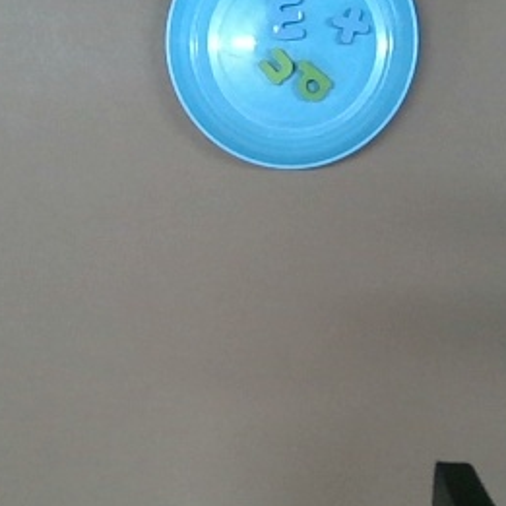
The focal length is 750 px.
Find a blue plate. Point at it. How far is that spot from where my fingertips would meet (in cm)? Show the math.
Where the fingertips would meet: at (211, 505), depth ≈ 16.4 cm
Blue plate: at (293, 30), depth ≈ 61.0 cm
Forward = object depth − fingertip depth = 61.0 − 16.4 = 44.6 cm
Right of the fingertips ≈ 3.9 cm
Down from the fingertips ≈ -21.8 cm
Distance = √(forward² + right² + down²) = √(44.6² + 3.9² + (-21.8)²) = 49.8 cm
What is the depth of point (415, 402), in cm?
65.8
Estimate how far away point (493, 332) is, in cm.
64.4
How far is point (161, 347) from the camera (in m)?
0.66
